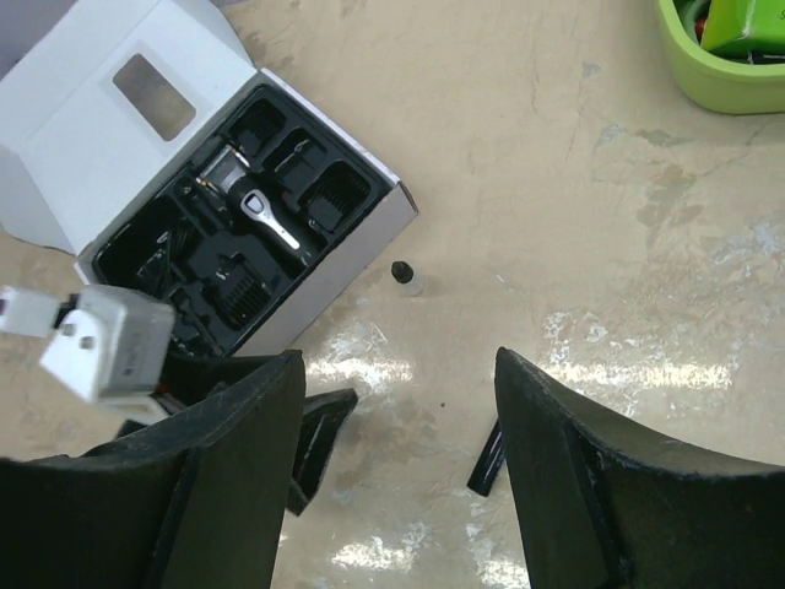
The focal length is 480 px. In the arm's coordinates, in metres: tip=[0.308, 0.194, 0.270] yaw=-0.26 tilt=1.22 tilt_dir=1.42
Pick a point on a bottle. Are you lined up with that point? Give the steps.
Bottle: at (405, 275)
Where the gripper would land, going straight down: (497, 424)
Offset right in the image ≈ -0.061 m
Offset up in the image ≈ 0.115 m
Image right, in the arm's axes = (cos(yaw), sin(yaw)) = (cos(-0.26), sin(-0.26)) = (0.966, -0.257)
Image up, in the arm's axes = (-sin(yaw), cos(yaw)) = (0.257, 0.966)
Move = offset right * image right + offset up * image up = -0.061 * (0.966, -0.257) + 0.115 * (0.257, 0.966) = (-0.029, 0.127) m
New position = tip + move = (0.308, 0.194) + (-0.029, 0.127) = (0.279, 0.321) m
Length of the move = sqrt((-0.029)^2 + 0.127^2) = 0.130 m
Lined up (within 0.02 m)? 0.130 >= 0.02, so no
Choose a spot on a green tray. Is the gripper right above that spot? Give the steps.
Green tray: at (726, 86)
Where the gripper would land, going straight down: (497, 424)
Offset right in the image ≈ 0.187 m
Offset up in the image ≈ 0.227 m
Image right, in the arm's axes = (cos(yaw), sin(yaw)) = (cos(-0.26), sin(-0.26)) = (0.966, -0.257)
Image up, in the arm's axes = (-sin(yaw), cos(yaw)) = (0.257, 0.966)
Move = offset right * image right + offset up * image up = 0.187 * (0.966, -0.257) + 0.227 * (0.257, 0.966) = (0.239, 0.171) m
New position = tip + move = (0.308, 0.194) + (0.239, 0.171) = (0.547, 0.365) m
Length of the move = sqrt(0.239^2 + 0.171^2) = 0.294 m
Lined up (within 0.02 m)? 0.294 >= 0.02, so no
